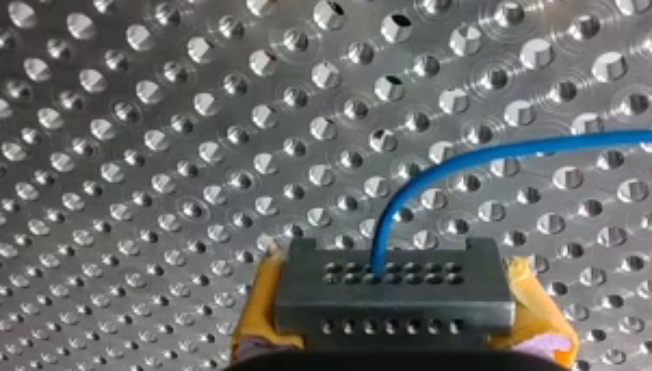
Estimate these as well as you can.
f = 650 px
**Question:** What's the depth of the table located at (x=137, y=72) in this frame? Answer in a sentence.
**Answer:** The estimated depth of the table located at (x=137, y=72) from the camera is 221 millimetres.

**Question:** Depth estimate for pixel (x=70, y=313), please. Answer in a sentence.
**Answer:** Relative to the camera, pixel (x=70, y=313) sits at a depth of 325 millimetres.

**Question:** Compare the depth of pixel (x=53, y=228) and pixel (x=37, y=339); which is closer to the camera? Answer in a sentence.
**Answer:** Of pixel (x=53, y=228) and pixel (x=37, y=339), nearest the camera position is pixel (x=53, y=228).

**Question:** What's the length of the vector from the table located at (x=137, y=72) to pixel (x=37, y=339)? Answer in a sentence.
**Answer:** The vector from the table located at (x=137, y=72) to pixel (x=37, y=339) has a length of 190 millimetres.

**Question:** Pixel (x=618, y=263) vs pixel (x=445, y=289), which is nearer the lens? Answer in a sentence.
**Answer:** Out of pixel (x=618, y=263) and pixel (x=445, y=289), closest to the camera is pixel (x=445, y=289).

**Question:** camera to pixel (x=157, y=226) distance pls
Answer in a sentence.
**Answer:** The estimated depth of pixel (x=157, y=226) from the camera is 267 millimetres.

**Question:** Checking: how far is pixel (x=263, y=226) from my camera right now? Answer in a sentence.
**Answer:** Pixel (x=263, y=226) appears at a camera distance of 252 millimetres.

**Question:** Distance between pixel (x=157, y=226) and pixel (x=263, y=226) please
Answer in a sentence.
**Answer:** The distance of pixel (x=157, y=226) from pixel (x=263, y=226) is about 46 millimetres.

